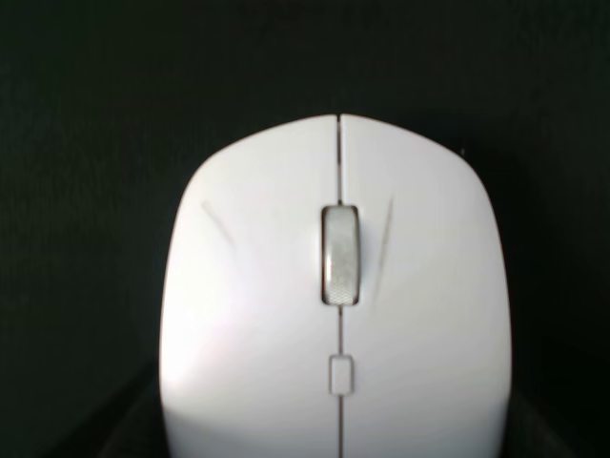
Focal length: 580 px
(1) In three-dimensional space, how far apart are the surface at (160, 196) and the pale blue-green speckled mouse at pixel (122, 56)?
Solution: no pale blue-green speckled mouse visible
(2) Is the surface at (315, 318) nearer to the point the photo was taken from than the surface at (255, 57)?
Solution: yes
